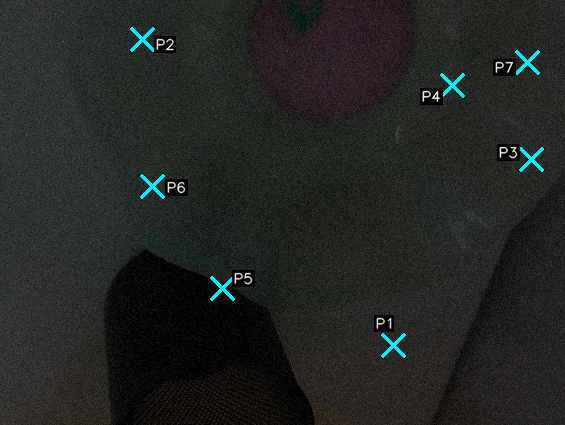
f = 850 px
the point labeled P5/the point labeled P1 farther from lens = the point labeled P1
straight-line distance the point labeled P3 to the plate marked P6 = 17 centimetres
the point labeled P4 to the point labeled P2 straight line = 15 centimetres
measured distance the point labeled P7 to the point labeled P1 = 17 centimetres
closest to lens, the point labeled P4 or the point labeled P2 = the point labeled P2
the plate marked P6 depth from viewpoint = 35 centimetres
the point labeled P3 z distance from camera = 39 centimetres
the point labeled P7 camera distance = 38 centimetres
